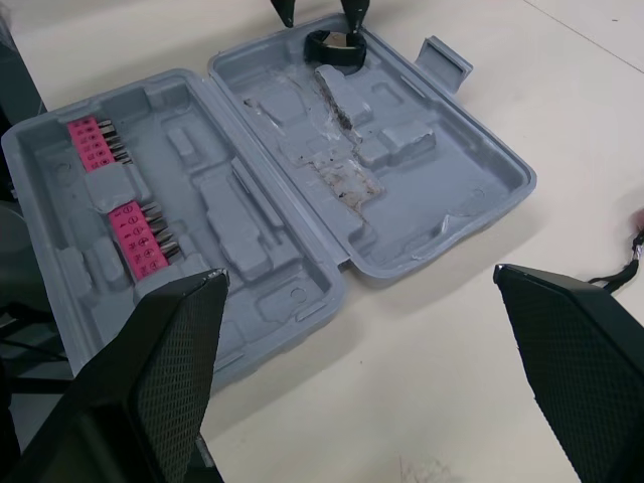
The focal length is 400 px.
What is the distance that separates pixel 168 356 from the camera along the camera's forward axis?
66 millimetres

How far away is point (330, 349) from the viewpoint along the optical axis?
18.8cm

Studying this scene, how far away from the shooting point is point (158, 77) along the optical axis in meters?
0.256

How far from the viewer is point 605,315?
66 millimetres

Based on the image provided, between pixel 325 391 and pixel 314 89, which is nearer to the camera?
pixel 325 391

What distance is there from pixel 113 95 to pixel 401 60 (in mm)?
190

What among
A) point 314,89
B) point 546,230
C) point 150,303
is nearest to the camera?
point 150,303

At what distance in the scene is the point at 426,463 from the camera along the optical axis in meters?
0.167

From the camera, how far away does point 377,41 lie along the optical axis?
0.937ft

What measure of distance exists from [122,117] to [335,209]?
15.5cm

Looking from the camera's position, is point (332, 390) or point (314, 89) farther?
point (314, 89)

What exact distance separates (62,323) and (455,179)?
0.701 ft

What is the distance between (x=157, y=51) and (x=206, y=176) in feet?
0.480

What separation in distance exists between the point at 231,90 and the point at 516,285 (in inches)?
9.50

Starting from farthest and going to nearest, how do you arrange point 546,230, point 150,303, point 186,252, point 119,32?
point 119,32
point 546,230
point 186,252
point 150,303

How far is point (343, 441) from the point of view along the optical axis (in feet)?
0.554

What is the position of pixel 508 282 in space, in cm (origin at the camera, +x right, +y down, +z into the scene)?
(4.4, 0.9, 9.5)

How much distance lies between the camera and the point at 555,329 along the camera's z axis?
76mm

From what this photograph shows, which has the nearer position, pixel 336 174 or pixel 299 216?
pixel 299 216

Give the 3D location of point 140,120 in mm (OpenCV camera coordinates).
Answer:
(-118, -80, 255)

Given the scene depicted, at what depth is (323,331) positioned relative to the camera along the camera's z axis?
19.3cm

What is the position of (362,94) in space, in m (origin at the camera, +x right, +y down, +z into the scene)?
(0.027, -0.101, 0.269)

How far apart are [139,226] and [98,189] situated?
0.034 metres
